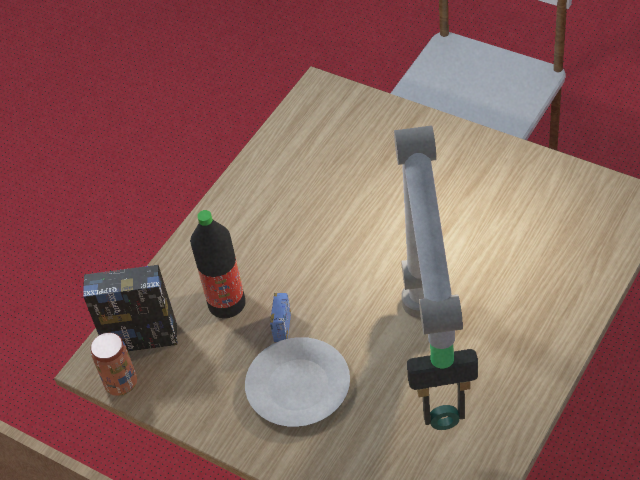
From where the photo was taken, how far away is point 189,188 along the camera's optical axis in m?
4.316

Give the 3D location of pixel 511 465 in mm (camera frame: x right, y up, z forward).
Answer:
(390, -459, 2623)

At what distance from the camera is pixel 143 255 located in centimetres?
415.0

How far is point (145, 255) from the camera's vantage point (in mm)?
4149

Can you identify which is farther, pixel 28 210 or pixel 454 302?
pixel 28 210

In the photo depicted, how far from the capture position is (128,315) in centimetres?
279.5

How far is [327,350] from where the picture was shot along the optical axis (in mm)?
2827

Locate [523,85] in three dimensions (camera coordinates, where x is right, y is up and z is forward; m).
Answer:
(0.604, 0.459, 3.823)

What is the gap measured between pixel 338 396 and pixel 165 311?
1.372 ft

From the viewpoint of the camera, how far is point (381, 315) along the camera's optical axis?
2.892 metres

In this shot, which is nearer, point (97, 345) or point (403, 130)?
point (403, 130)

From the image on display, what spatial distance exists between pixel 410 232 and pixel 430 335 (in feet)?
1.069

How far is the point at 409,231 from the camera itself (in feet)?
8.627

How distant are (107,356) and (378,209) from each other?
2.520 ft

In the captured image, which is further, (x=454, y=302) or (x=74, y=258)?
(x=74, y=258)

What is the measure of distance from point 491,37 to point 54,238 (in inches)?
67.25

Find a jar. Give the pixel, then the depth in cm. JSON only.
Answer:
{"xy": [113, 364], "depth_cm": 272.7}

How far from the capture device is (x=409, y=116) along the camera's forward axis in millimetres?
3278
